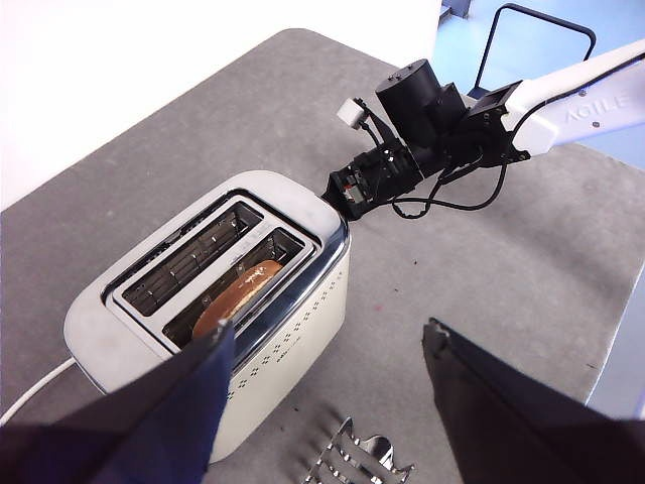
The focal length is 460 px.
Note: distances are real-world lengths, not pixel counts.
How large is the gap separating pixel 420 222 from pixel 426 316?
155 mm

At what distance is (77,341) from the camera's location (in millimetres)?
370

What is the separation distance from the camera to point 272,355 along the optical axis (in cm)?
40.2

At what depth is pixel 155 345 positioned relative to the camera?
36.4 cm

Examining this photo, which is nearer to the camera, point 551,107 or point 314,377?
point 551,107

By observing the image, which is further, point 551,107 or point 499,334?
point 499,334

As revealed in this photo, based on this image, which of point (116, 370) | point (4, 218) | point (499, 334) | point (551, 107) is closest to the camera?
point (116, 370)

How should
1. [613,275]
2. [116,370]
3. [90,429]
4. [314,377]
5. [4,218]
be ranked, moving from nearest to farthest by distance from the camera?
[90,429], [116,370], [314,377], [613,275], [4,218]

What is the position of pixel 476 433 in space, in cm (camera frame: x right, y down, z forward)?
(3.1, 4.0, 9.8)

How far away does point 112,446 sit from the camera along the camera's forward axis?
7.1cm

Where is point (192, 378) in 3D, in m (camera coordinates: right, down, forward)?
(-0.029, 0.029, 0.098)

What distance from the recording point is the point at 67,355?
551mm

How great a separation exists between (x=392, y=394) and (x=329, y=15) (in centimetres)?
93.7

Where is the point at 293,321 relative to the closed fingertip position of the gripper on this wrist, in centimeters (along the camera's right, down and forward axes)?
(-3.2, 4.2, 26.5)

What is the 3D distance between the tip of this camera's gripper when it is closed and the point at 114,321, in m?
0.304

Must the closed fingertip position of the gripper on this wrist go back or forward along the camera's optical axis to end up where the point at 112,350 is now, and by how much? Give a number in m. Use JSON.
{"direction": "forward", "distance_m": 0.230}

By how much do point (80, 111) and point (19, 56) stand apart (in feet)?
0.396

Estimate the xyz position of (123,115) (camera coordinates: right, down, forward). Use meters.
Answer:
(-0.346, -0.213, 0.771)

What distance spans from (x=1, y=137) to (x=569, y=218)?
0.809 metres

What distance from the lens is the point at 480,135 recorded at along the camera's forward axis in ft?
1.556

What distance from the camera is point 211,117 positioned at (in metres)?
0.813

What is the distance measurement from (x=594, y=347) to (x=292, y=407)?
1.211ft

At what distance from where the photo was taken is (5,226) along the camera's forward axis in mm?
664

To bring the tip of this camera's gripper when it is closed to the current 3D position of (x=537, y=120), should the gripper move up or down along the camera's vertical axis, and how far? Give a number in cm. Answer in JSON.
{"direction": "up", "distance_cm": 14.0}

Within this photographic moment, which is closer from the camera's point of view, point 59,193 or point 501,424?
point 501,424

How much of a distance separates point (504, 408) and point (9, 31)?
706mm

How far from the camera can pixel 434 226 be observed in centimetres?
67.1
